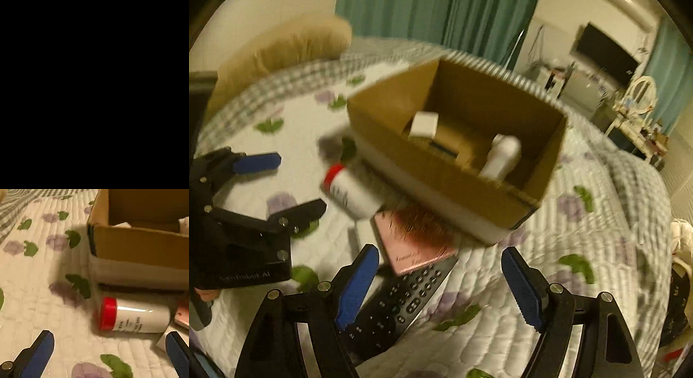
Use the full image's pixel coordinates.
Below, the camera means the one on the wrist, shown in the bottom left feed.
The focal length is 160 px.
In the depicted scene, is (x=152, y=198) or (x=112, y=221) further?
(x=112, y=221)

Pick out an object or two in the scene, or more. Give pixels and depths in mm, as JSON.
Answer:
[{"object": "open cardboard box", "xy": [167, 251], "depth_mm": 148}, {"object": "red lid", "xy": [108, 314], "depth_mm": 160}, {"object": "floral quilt", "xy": [36, 319], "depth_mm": 147}]

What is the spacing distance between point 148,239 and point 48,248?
177 mm

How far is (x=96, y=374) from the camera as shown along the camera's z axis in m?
0.127

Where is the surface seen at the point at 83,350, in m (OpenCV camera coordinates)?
(-0.012, 0.066, 0.150)

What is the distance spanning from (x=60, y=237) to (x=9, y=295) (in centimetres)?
17.4

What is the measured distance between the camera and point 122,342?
17.0 centimetres

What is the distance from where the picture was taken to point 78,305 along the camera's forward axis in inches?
7.55

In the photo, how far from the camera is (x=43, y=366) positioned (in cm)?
8.9

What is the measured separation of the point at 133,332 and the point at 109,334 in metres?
0.027

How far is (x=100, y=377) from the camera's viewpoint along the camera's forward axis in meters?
0.125

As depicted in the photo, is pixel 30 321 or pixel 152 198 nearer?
pixel 30 321

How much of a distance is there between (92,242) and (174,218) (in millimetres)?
241

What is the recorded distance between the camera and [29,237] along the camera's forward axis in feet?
0.881

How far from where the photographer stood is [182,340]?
0.088 metres

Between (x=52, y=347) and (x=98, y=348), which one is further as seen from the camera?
(x=98, y=348)

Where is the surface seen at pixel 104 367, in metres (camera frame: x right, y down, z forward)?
(0.009, 0.080, 0.140)

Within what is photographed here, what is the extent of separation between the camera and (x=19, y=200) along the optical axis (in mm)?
322
